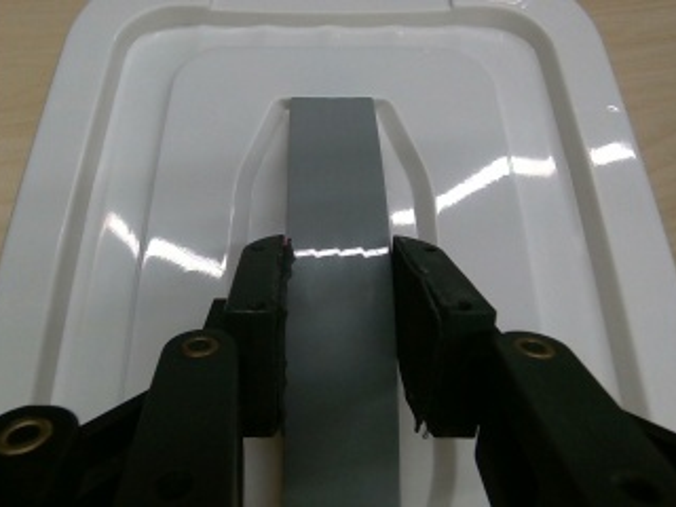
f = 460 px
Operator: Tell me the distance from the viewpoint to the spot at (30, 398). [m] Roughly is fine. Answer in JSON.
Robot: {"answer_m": 0.13}
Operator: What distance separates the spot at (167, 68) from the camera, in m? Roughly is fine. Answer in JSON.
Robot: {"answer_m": 0.19}
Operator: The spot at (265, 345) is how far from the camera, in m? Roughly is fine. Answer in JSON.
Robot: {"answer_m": 0.07}
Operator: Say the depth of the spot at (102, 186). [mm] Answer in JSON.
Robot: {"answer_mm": 170}
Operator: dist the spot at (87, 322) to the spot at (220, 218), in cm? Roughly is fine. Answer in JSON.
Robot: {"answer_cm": 6}
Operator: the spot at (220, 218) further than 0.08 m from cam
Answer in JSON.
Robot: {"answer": true}
